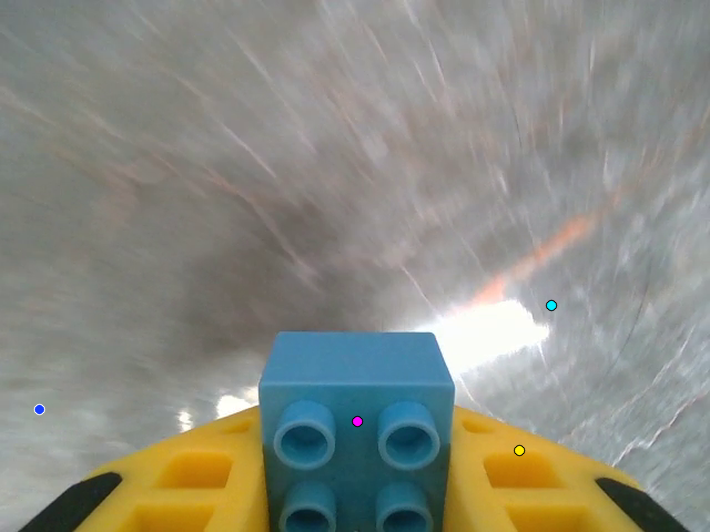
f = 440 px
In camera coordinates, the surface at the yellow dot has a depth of 7 cm.
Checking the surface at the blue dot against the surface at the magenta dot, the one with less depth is the surface at the magenta dot.
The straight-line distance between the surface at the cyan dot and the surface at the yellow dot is 8 cm.
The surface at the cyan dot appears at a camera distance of 14 cm.
